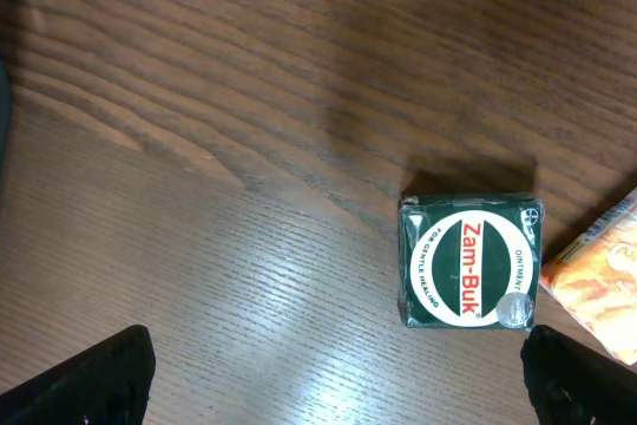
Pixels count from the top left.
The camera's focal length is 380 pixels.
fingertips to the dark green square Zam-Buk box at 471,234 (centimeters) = 10.2
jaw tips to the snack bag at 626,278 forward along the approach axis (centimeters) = 6.7
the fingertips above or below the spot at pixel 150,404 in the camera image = above
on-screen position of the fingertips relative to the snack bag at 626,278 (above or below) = below
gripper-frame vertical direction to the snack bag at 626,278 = down
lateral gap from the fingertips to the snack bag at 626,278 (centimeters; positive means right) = 12.9
